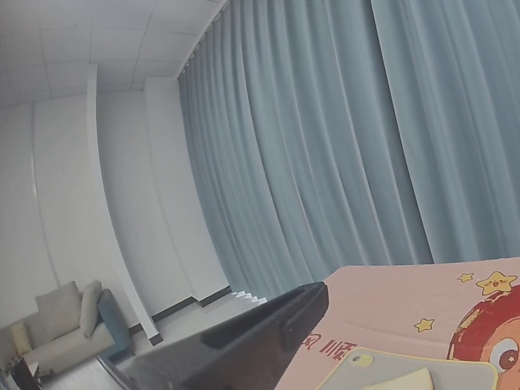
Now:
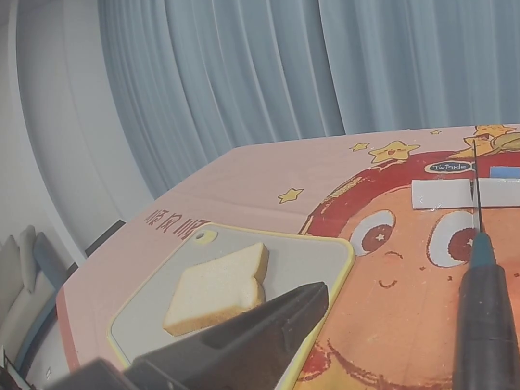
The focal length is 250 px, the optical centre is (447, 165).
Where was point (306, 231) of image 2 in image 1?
[452, 356]
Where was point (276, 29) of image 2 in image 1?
[362, 155]
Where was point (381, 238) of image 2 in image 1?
[512, 360]
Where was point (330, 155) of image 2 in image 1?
[444, 286]
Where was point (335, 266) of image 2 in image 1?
[488, 383]
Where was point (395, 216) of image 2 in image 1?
[517, 343]
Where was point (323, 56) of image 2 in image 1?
[406, 179]
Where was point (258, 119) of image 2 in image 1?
[345, 228]
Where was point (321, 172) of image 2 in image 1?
[443, 303]
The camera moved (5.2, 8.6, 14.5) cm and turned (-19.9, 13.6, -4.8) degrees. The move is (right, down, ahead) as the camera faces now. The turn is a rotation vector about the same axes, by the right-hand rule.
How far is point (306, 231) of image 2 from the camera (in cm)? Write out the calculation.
Same point in image 1: (452, 356)
Lens distortion: too large to triangulate
Depth: about 23.1 cm
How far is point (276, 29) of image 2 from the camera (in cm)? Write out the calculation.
Same point in image 1: (362, 155)
Lens distortion: too large to triangulate
Depth: about 85.5 cm
